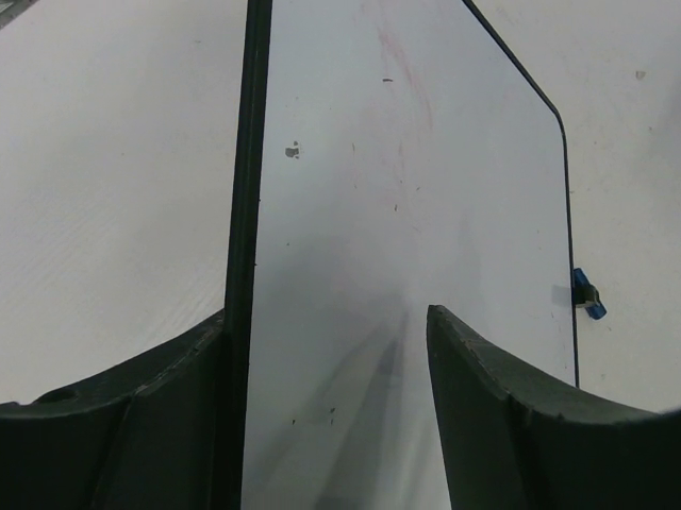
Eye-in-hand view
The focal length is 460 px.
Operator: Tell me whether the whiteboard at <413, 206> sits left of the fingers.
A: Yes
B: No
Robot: B
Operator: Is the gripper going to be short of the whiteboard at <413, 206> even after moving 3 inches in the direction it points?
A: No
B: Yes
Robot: A
